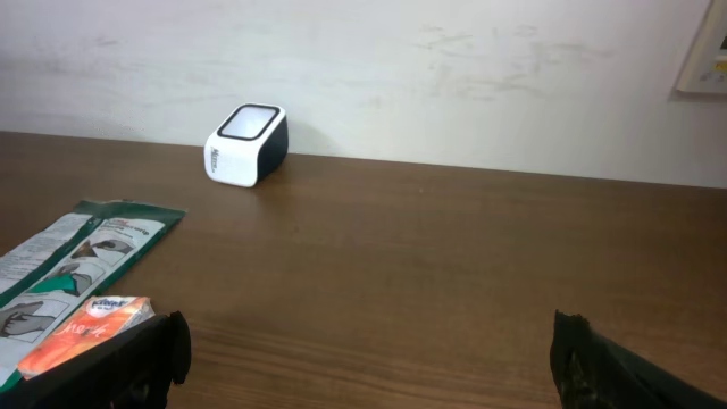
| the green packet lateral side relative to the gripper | left |
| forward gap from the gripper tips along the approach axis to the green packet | 223 millimeters |
